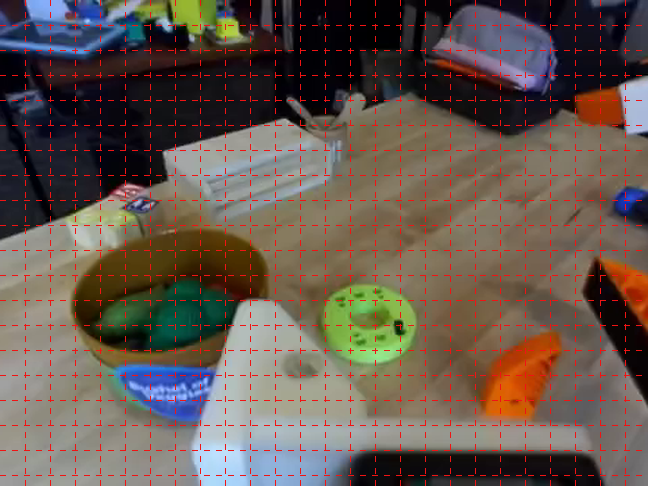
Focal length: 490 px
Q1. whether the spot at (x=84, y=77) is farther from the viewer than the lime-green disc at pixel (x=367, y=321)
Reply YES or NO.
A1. YES

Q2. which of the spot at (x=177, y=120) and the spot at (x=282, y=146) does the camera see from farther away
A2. the spot at (x=177, y=120)

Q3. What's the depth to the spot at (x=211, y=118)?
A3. about 8.7 ft

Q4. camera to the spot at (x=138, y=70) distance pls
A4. about 4.6 ft

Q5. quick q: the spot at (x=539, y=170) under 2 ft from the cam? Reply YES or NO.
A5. NO

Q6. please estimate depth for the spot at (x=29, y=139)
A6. about 8.4 ft

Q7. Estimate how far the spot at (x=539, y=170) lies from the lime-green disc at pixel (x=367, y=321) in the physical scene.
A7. about 1.4 ft

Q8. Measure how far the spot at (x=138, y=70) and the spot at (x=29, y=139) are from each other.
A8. about 4.9 ft

